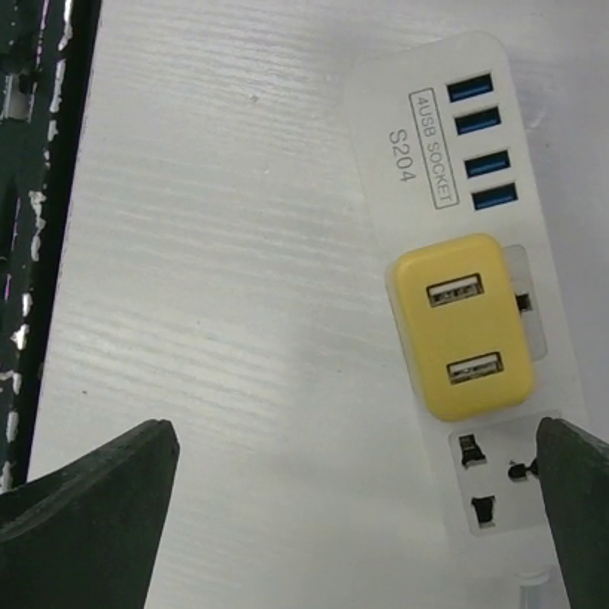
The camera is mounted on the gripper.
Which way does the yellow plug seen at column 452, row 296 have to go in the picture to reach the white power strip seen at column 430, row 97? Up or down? up
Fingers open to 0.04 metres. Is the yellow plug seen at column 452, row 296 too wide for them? nope
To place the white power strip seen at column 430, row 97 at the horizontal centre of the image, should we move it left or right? left
